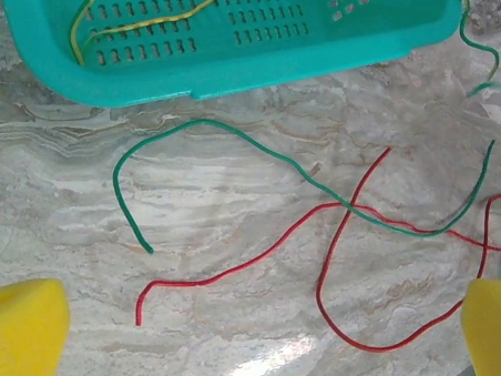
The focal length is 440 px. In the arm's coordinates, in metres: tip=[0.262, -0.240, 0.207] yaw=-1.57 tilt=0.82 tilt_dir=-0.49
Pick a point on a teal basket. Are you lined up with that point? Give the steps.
Teal basket: pixel (290, 22)
Where the gripper would land, going straight down: (119, 270)
Gap right in the image ≈ 0.115 m
Gap up in the image ≈ 0.188 m
Image right, in the arm's axes = (cos(yaw), sin(yaw)) = (cos(-1.57), sin(-1.57)) = (0.001, -1.000)
Image up, in the arm's axes = (-sin(yaw), cos(yaw)) = (1.000, 0.001)
Move = gap right * image right + gap up * image up = 0.115 * (0.001, -1.000) + 0.188 * (1.000, 0.001) = (0.188, -0.115) m
Target = tip + move = (0.262, -0.240) + (0.188, -0.115) = (0.450, -0.355) m
Distance to move = sqrt(0.188^2 + (-0.115)^2) = 0.220 m
Lined up (within 0.02 m)? 0.220 >= 0.02, so no
